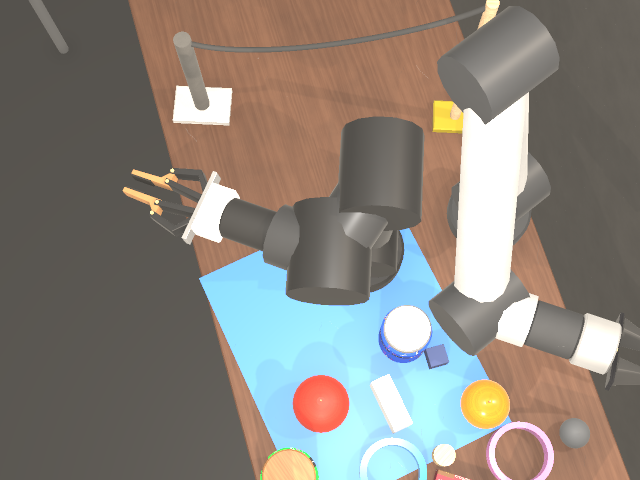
lens-to-roll of tape @ (530,429) distance: 1.3 meters
the block @ (391,403) depth: 1.3 meters
camera range to the cylinder @ (443,455): 1.3 meters
